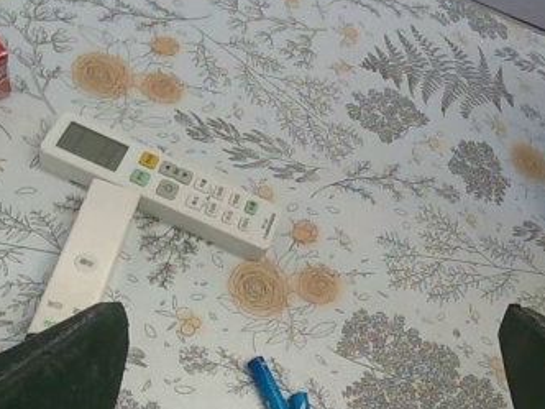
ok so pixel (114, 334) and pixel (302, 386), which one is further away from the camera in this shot pixel (302, 386)
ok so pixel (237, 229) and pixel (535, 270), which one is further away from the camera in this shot pixel (535, 270)
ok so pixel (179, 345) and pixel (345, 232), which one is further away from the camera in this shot pixel (345, 232)
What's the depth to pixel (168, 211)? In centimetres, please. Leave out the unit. 39.9
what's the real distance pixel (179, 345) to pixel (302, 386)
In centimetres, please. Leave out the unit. 7.8
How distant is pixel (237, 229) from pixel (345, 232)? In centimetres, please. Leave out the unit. 8.7
